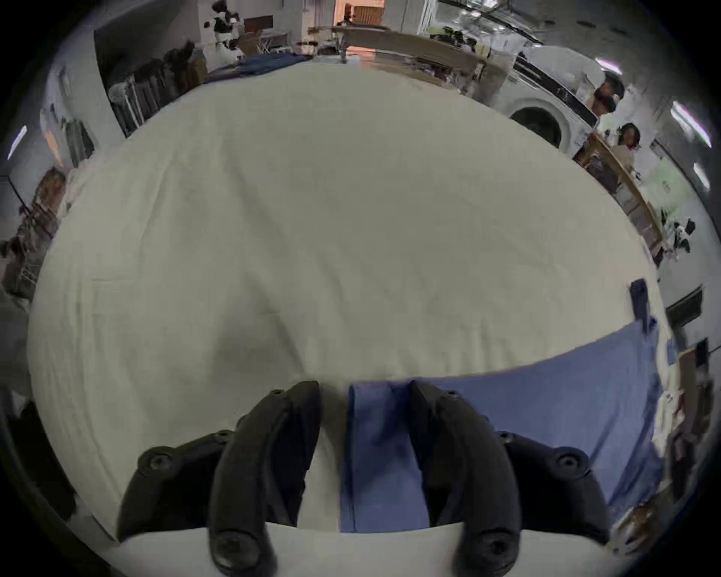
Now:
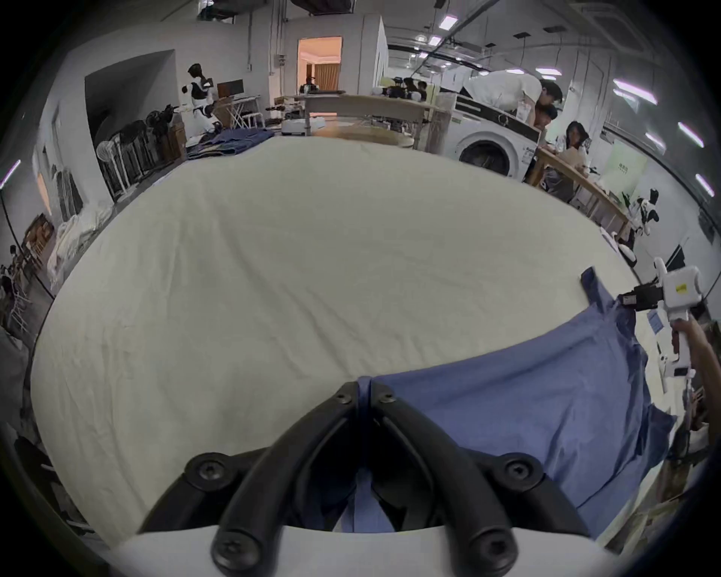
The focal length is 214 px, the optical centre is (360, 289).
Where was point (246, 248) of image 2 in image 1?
[247, 169]
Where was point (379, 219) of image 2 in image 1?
[430, 153]
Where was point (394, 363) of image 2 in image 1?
[437, 359]
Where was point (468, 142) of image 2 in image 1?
[521, 105]
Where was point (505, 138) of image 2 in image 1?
[561, 112]
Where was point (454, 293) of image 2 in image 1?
[519, 269]
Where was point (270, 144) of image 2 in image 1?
[298, 68]
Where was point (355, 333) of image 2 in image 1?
[388, 306]
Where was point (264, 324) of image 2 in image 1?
[252, 276]
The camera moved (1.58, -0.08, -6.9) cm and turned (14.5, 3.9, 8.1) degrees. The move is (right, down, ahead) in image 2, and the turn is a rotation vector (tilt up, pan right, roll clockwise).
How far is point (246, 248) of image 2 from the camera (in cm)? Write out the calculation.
Same point in image 1: (247, 169)
Lens distortion: too large to triangulate
Depth by eye ≈ 24.1 cm
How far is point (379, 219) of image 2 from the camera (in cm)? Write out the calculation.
Same point in image 1: (430, 153)
Lens distortion: too large to triangulate
Depth by eye ≈ 30.3 cm
